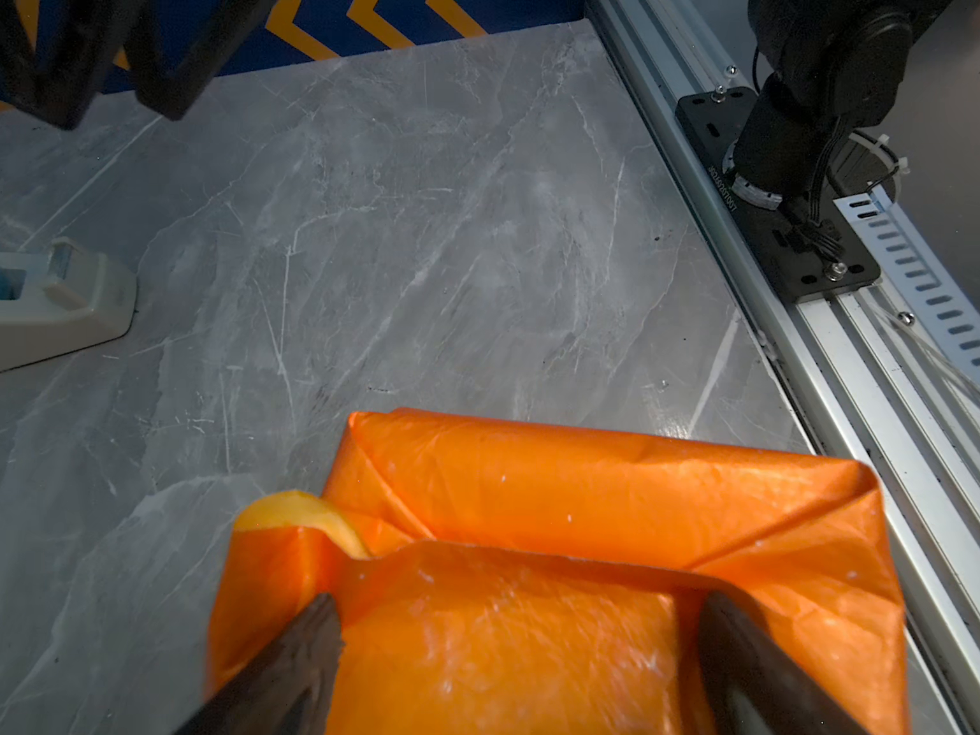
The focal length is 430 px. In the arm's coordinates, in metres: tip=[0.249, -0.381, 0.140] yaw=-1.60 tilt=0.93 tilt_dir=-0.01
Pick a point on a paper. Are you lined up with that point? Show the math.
Paper: at (585, 489)
Going straight down, the gripper lands at: (523, 616)
Offset right in the image ≈ 0.015 m
Offset up in the image ≈ 0.026 m
Image right, in the arm's axes = (cos(yaw), sin(yaw)) = (cos(-1.60), sin(-1.60)) = (-0.029, -1.000)
Image up, in the arm's axes = (-sin(yaw), cos(yaw)) = (1.000, -0.029)
Move = offset right * image right + offset up * image up = 0.015 * (-0.029, -1.000) + 0.026 * (1.000, -0.029) = (0.026, -0.016) m
New position = tip + move = (0.249, -0.381) + (0.026, -0.016) = (0.275, -0.397) m
Distance to move = sqrt(0.026^2 + (-0.016)^2) = 0.031 m
Lined up (within 0.02 m)? 0.031 >= 0.02, so no
